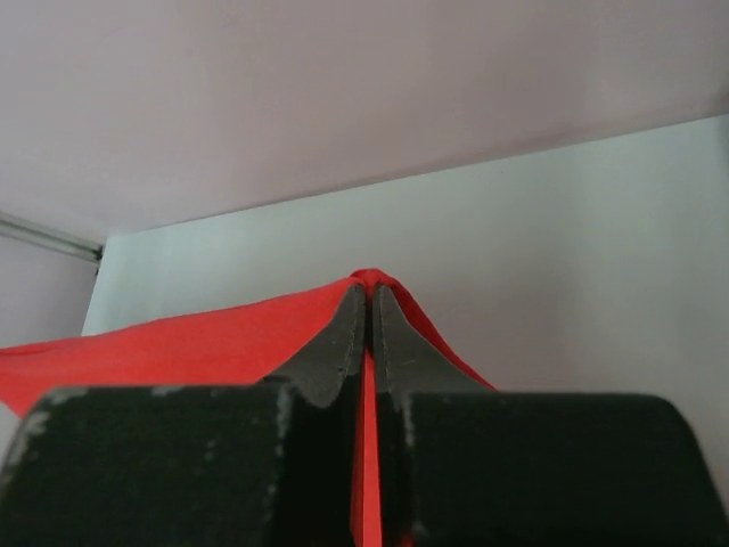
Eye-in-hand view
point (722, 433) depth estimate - 11 inches
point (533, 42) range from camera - 10 inches
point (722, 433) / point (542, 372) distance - 5 inches
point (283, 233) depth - 22 inches
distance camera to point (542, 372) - 14 inches
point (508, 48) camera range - 10 inches
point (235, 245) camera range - 23 inches
